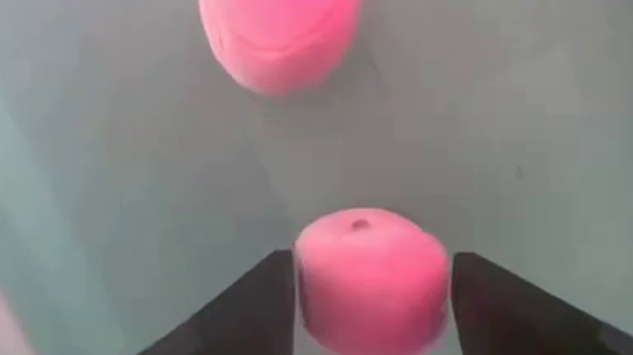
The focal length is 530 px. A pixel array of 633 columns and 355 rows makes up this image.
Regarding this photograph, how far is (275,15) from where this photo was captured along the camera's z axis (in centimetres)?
9.4

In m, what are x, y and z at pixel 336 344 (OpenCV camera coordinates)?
(0.004, 0.032, 0.101)

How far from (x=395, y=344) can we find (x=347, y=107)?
5.3 centimetres

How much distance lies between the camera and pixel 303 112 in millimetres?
121

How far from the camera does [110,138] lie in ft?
0.40

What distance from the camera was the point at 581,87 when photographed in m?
0.12

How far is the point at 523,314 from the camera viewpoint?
78mm

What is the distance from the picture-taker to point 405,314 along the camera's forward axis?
0.319 ft

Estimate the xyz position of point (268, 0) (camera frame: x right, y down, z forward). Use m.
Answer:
(-0.008, -0.030, 0.094)

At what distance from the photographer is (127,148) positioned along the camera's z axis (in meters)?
0.12

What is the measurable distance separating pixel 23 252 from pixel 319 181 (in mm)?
72

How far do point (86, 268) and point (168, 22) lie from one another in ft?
0.20

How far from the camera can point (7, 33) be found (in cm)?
11.8

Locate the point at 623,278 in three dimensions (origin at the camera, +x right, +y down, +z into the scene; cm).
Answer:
(7.3, 2.4, 12.6)

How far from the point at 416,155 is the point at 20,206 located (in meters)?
0.09

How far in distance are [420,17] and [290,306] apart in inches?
2.70

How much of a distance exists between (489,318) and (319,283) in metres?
0.03

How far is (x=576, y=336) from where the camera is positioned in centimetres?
7.0
